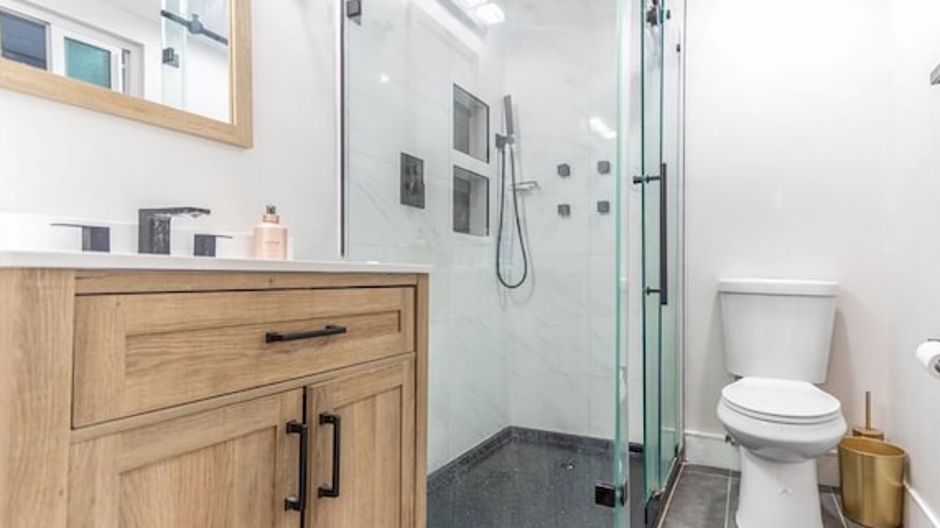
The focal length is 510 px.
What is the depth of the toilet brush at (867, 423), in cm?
205.5
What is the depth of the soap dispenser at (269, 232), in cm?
121.8
